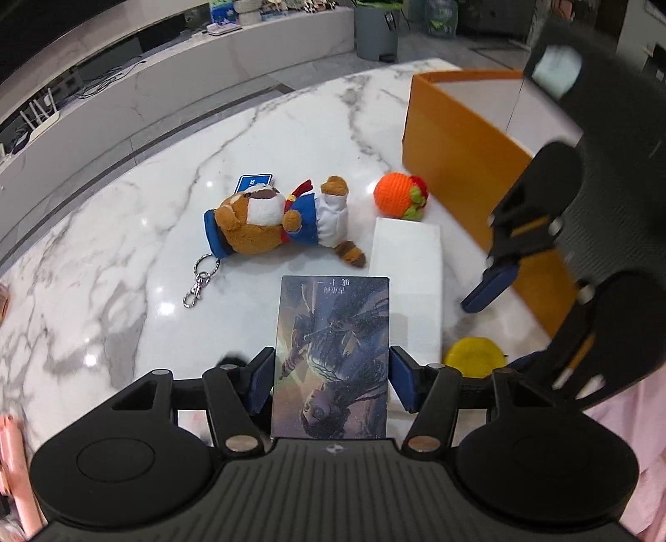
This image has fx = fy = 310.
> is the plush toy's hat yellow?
No, the hat is blue.
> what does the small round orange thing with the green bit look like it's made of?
It looks like it's crocheted or knitted from yarn.
> farther from camera: point (203,275) or point (152,420)?
Point (203,275)
> Verify: point (308,334) has smaller depth from the camera than point (153,350).
Yes
> Would you say the book near (333,355) or point (172,148) is farther from the camera?
Point (172,148)
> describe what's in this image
A black gripper holds a dark illustrated book or box over a white marble-look table, with a brown plush toy in a blue hat, a small orange yarn item, a white box, a round yellow object and an open orange box around it.
> What distance is the table near (124,267) from the camera at?
About 27.6 centimetres
